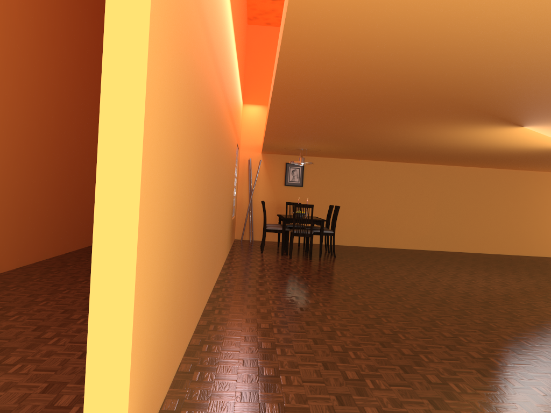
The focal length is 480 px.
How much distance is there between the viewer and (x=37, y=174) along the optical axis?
5152mm

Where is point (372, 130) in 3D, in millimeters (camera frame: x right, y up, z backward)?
(1122, 880, -5514)

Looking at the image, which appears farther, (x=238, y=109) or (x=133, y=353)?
(x=238, y=109)

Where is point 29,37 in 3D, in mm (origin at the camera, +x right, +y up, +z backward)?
(-2467, 1691, -4783)

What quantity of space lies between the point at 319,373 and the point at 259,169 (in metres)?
6.82

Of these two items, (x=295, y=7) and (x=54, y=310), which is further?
(x=54, y=310)

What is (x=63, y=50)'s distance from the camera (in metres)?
5.63

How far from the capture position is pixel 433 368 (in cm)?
258

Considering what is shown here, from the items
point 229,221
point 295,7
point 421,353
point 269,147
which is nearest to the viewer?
point 295,7

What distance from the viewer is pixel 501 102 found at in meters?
3.70

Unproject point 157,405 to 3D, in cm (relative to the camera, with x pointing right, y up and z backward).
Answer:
(-46, -77, -186)

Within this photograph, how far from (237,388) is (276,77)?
2103 mm

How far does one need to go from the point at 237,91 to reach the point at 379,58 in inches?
163

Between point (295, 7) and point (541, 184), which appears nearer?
point (295, 7)

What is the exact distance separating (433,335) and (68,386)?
2.31 meters

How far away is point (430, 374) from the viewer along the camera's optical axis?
8.17 feet

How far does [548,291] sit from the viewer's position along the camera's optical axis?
17.7 ft

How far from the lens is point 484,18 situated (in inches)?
82.3

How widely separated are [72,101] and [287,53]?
4.17 metres

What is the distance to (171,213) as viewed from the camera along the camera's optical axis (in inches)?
75.3

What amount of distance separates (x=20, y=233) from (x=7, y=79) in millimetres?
1510

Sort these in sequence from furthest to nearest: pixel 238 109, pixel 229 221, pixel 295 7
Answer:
pixel 238 109, pixel 229 221, pixel 295 7

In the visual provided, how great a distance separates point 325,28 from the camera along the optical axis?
2.34 m
